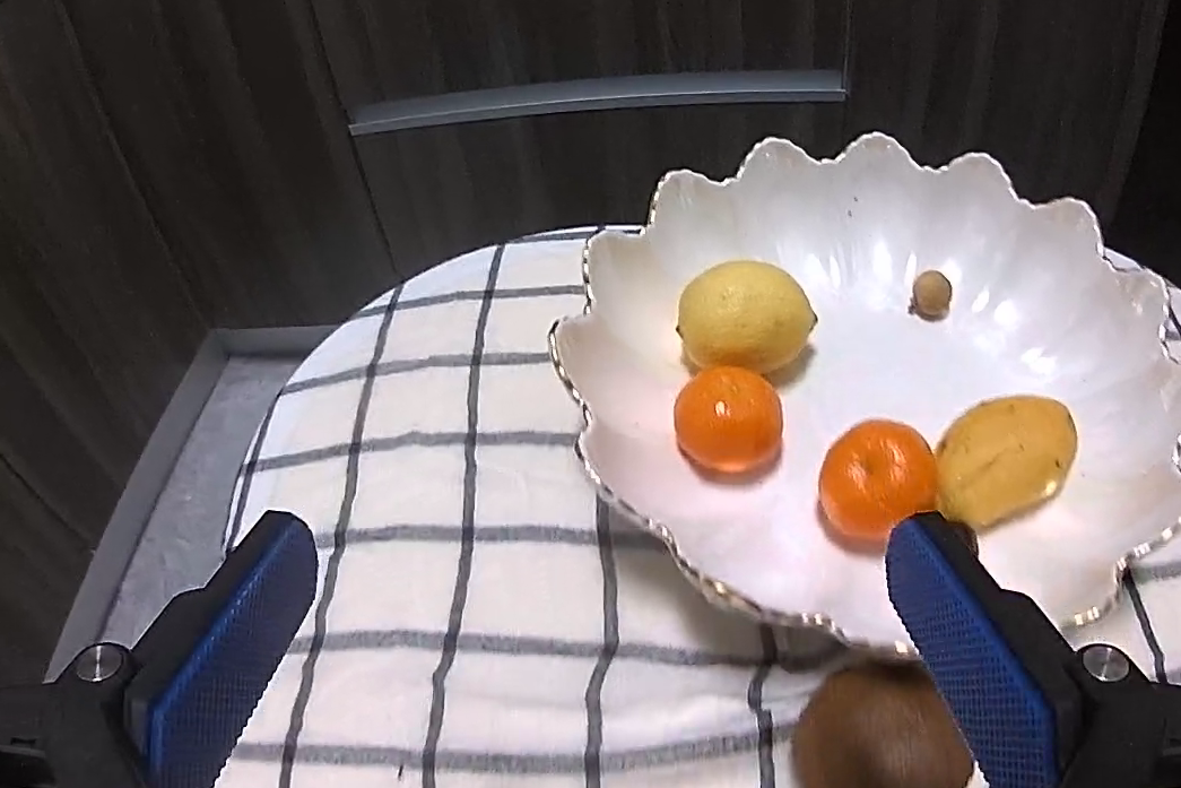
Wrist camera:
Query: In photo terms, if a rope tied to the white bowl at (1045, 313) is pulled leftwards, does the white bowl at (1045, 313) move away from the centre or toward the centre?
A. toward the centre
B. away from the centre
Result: A
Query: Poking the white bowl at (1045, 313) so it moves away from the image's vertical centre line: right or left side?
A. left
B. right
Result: A
